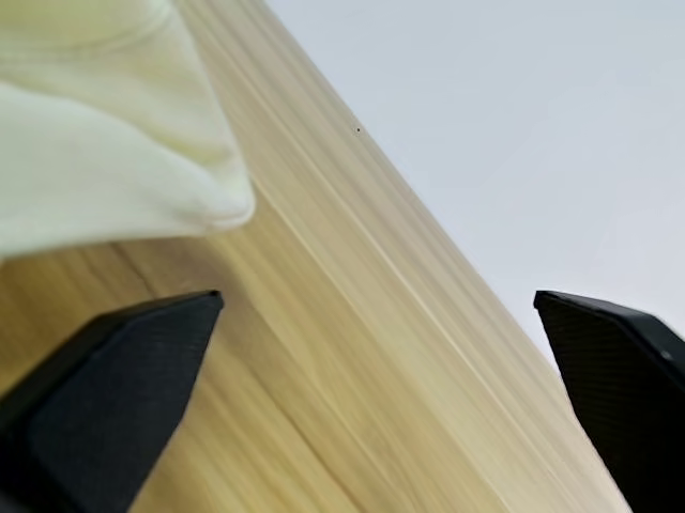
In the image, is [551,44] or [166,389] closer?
[166,389]

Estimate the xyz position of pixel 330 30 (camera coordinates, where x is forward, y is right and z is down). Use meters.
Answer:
(0.461, -0.027, -0.343)

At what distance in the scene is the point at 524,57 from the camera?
16.87 inches

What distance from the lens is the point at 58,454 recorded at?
2.08 inches

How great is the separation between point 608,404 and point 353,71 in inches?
20.38

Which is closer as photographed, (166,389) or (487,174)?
(166,389)

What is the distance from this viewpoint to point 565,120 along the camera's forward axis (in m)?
0.44

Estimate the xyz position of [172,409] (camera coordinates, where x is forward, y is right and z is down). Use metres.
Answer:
(0.079, -0.043, 0.033)

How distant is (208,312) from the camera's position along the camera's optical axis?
0.302 ft

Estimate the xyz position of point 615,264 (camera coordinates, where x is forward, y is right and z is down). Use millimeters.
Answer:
(492, 404, -12)

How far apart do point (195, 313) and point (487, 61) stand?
0.51 meters

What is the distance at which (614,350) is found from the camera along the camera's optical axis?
0.06 metres

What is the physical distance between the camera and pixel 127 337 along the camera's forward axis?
0.213 ft

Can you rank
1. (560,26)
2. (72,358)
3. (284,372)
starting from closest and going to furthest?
(72,358), (284,372), (560,26)

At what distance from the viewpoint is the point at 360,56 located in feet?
1.52

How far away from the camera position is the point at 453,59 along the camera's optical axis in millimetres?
445

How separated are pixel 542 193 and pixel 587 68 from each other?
0.16 m

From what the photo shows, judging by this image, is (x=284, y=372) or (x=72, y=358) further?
(x=284, y=372)

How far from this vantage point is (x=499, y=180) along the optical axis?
0.48 metres

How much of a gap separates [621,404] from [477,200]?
47.9 cm

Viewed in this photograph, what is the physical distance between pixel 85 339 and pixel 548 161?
21.68 inches

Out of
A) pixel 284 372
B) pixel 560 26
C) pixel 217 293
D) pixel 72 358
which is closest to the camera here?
pixel 72 358

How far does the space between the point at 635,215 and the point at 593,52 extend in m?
0.23
